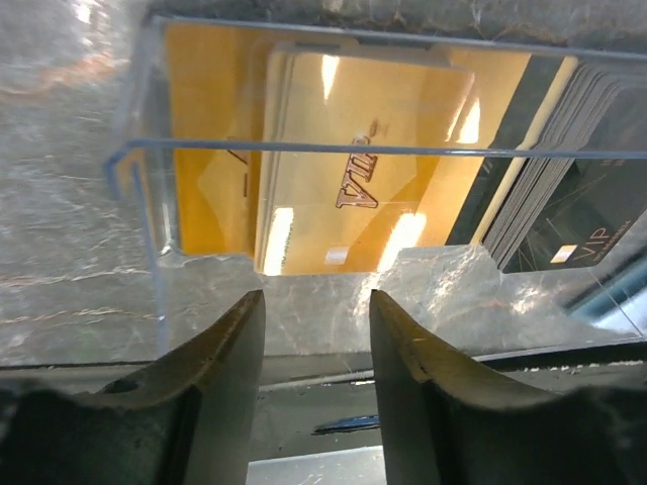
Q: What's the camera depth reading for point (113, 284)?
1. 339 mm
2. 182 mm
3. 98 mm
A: 2. 182 mm
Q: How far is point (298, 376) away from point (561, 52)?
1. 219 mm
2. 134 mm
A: 1. 219 mm
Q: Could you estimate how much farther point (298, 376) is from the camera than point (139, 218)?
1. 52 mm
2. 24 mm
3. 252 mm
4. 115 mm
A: 4. 115 mm
